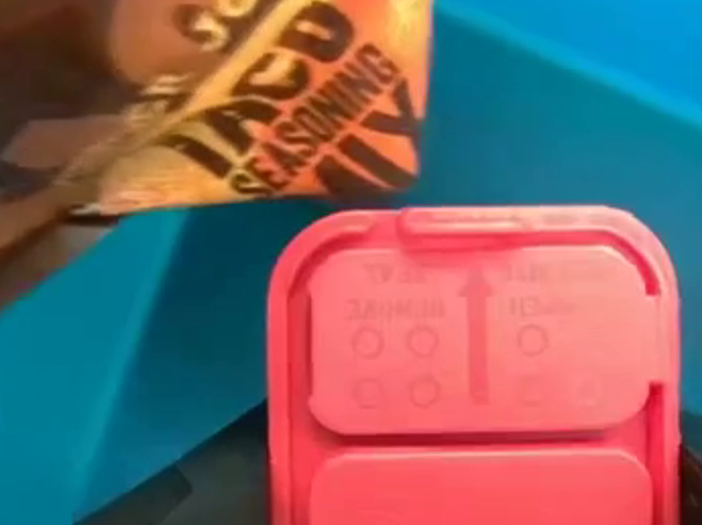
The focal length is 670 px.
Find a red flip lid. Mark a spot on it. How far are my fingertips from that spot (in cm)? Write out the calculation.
Where the fingertips would meet: at (470, 415), depth ~ 10.9 cm
Red flip lid: at (475, 332), depth ~ 7.6 cm
Forward = object depth - fingertip depth = 7.6 - 10.9 = -3.3 cm
Right of the fingertips ~ -0.3 cm
Down from the fingertips ~ -1.5 cm
Straight-line distance = sqrt(forward**2 + right**2 + down**2) = sqrt((-3.3)**2 + (-0.3)**2 + (-1.5)**2) = 3.6 cm
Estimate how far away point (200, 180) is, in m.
0.10
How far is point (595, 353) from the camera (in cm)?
7.7
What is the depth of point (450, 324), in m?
0.08
